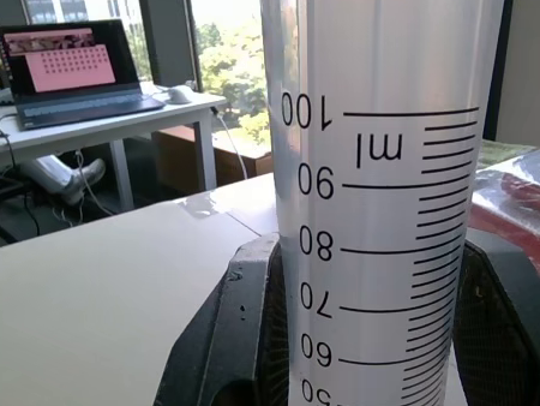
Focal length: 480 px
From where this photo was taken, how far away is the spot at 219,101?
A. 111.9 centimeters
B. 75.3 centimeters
A
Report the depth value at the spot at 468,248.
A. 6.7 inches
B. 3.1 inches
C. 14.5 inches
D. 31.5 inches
B
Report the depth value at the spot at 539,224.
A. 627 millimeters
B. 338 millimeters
B
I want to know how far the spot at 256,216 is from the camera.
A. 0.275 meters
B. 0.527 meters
B
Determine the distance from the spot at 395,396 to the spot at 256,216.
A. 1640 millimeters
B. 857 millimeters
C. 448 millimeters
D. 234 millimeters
C
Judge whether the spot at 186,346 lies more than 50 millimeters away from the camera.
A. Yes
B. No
A
